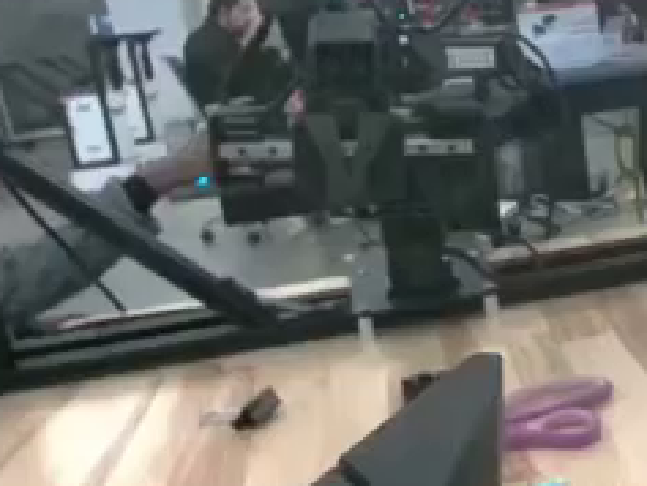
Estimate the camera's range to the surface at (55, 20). 384.0cm
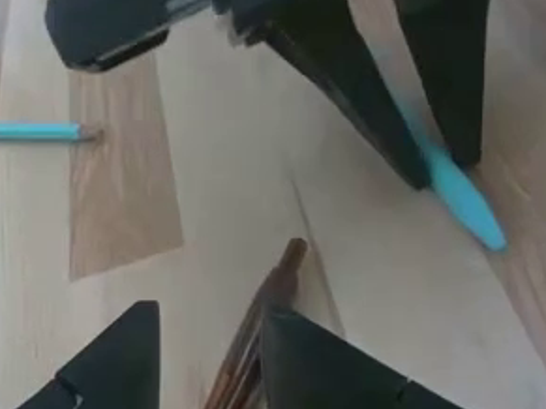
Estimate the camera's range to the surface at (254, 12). 17.3cm
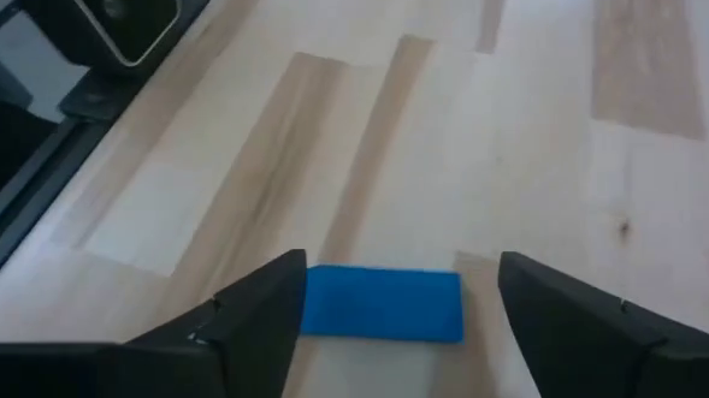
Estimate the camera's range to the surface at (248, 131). 15.7cm
